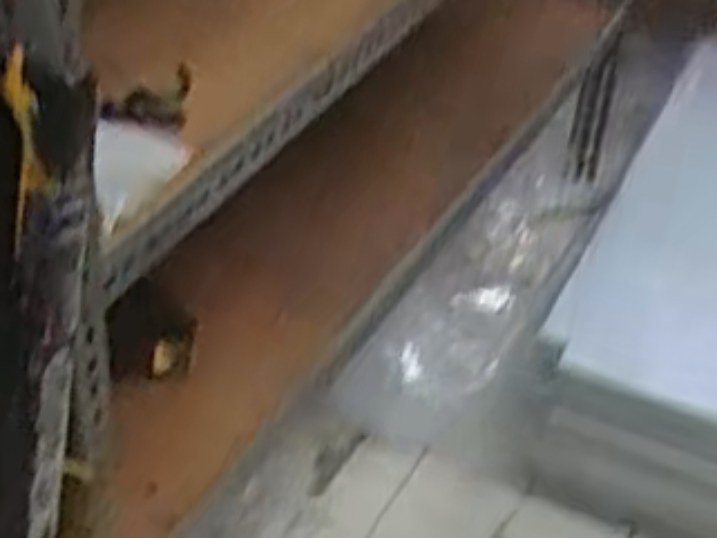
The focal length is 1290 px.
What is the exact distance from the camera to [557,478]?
63.71 inches

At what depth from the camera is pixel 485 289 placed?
1663 millimetres

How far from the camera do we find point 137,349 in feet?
4.104

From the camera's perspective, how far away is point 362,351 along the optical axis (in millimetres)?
1699

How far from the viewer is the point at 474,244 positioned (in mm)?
1829

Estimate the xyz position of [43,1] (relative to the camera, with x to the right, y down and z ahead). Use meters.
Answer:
(-0.174, -0.148, 0.711)

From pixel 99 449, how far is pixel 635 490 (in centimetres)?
84.1

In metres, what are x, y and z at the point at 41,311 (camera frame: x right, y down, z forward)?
(-0.186, 0.025, 0.751)

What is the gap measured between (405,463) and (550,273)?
488 millimetres

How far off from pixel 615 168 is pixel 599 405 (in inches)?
21.73

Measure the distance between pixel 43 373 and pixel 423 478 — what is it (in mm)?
986

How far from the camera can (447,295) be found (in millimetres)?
1660

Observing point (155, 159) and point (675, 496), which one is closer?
point (155, 159)

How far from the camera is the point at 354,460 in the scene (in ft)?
5.688

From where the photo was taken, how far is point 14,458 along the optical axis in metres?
0.805

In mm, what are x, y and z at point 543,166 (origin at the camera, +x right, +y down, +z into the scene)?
(291, -162, 2044)

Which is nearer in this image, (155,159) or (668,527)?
(155,159)

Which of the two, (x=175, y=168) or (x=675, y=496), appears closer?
(x=175, y=168)

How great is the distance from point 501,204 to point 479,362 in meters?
0.270

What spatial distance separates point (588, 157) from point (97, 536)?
1.208 metres

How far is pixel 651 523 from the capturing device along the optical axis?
157.3 centimetres
